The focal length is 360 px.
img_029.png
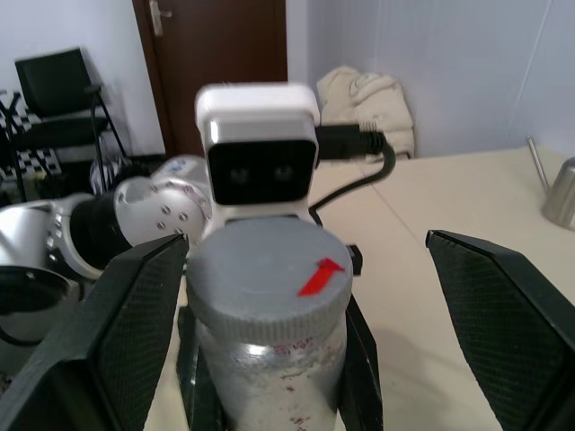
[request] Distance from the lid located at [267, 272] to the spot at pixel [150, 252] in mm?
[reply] About 26 mm
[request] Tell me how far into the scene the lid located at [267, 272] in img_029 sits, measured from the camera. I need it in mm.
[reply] About 81 mm
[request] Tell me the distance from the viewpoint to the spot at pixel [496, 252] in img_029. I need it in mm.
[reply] About 75 mm
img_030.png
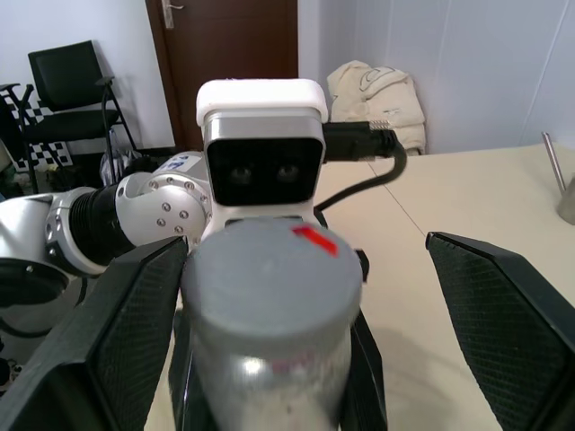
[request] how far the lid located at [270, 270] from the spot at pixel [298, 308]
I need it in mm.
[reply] About 12 mm
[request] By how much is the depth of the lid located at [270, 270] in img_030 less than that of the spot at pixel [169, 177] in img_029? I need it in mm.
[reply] 140 mm
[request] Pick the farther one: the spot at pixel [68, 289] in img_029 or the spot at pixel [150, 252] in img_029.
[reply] The spot at pixel [68, 289] in img_029
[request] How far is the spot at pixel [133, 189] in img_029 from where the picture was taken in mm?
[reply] About 225 mm
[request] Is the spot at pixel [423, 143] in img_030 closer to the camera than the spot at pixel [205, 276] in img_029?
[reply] No
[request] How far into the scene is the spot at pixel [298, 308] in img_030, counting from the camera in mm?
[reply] About 73 mm
